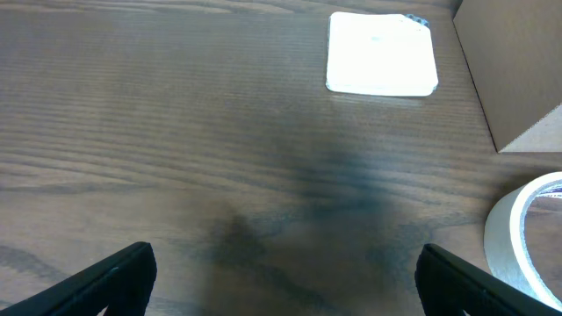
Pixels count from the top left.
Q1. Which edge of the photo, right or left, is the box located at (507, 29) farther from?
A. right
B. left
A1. B.

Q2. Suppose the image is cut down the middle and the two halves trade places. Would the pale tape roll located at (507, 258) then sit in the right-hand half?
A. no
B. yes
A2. A.

